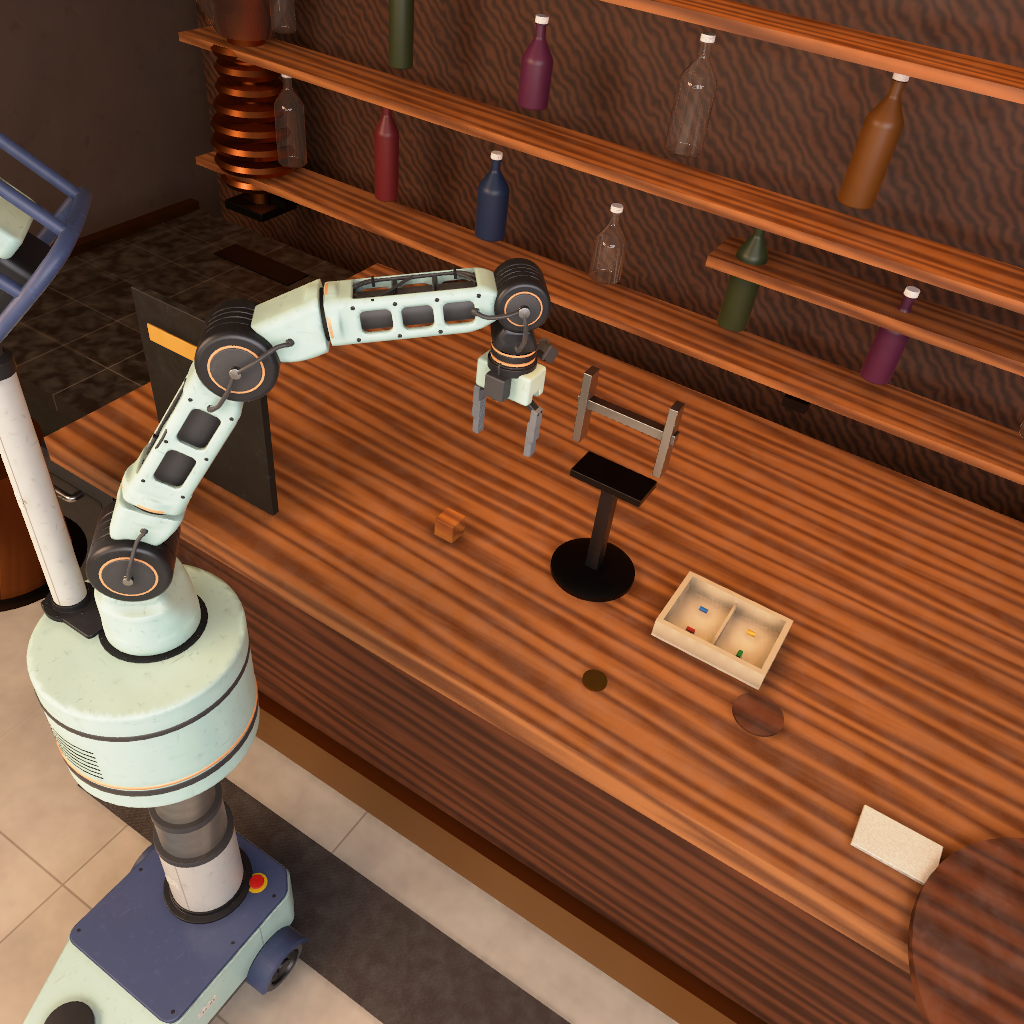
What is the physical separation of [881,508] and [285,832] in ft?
5.918

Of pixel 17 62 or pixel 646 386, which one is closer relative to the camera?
pixel 646 386

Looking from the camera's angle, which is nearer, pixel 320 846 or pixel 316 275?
pixel 320 846

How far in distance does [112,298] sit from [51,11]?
0.969 m

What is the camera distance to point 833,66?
2.201 meters

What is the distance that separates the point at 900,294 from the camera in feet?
7.351

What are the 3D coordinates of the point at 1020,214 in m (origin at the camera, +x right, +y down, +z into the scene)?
(1.254, -0.734, 2.153)

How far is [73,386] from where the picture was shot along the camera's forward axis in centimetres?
231.2

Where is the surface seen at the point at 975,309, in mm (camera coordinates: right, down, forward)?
(1233, -539, 2322)

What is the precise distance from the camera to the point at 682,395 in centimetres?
253.9

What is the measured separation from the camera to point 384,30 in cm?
282.8

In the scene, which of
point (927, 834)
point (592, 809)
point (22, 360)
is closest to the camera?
point (927, 834)

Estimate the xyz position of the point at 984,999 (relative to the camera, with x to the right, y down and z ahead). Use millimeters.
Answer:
(714, 737, 1319)

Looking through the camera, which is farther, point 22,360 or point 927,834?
point 22,360

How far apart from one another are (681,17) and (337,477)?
133.2cm

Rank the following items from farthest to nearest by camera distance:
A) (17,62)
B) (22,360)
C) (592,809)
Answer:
1. (17,62)
2. (22,360)
3. (592,809)

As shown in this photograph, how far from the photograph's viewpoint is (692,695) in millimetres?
1725

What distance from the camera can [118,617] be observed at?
135.5 centimetres

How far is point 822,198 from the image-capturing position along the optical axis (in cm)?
238.1

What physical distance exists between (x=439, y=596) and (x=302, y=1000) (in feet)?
3.511

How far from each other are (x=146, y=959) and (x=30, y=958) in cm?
42.3

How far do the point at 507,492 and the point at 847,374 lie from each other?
1036 millimetres

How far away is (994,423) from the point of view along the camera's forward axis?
7.551 feet
